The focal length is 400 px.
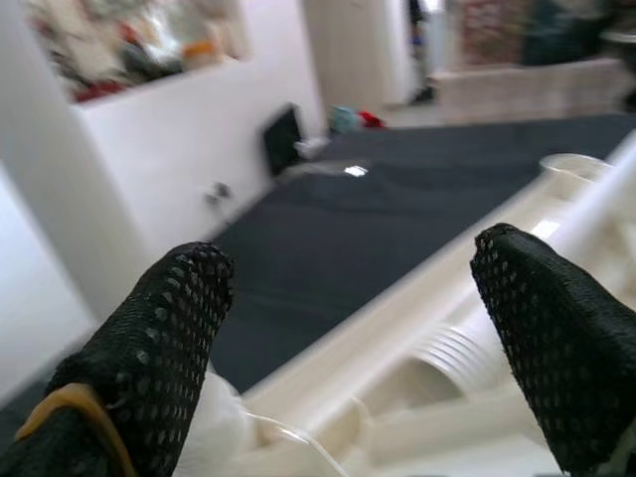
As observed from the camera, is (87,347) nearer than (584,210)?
Yes

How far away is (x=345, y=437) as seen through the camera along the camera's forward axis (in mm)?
240

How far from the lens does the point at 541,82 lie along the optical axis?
1.039 metres

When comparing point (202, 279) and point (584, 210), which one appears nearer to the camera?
point (202, 279)

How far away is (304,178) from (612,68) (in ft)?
2.679

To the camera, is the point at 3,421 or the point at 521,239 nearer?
the point at 521,239

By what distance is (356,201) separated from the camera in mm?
564

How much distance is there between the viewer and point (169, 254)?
0.280ft

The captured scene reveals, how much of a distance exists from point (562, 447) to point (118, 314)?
0.078 metres

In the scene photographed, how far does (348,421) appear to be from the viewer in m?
0.250

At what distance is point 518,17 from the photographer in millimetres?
1025

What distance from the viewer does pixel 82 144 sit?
6.00 inches

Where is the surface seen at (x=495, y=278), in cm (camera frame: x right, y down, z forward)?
(3.9, 1.0, 8.9)

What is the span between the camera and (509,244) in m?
0.085

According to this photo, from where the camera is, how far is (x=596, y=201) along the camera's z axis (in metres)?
0.354

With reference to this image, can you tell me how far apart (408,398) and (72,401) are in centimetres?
22.8

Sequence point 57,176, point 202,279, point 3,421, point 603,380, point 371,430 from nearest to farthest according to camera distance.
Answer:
point 603,380
point 202,279
point 57,176
point 371,430
point 3,421

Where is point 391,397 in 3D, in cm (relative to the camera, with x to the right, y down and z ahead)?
(4.5, 10.3, 25.5)

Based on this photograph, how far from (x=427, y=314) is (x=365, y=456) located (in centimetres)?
12.7

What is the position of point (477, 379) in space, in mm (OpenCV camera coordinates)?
(96, 88, 244)

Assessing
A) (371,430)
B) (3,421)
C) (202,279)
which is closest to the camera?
(202,279)

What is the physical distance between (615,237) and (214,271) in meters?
0.388
